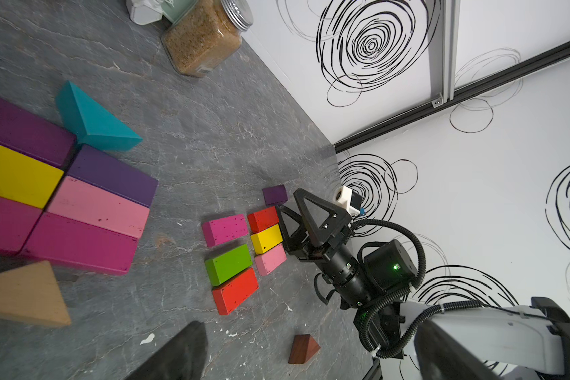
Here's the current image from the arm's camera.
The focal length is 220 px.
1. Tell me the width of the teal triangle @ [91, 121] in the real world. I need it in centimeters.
about 3.3 cm
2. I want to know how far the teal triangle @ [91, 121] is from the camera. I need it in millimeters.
about 177 mm
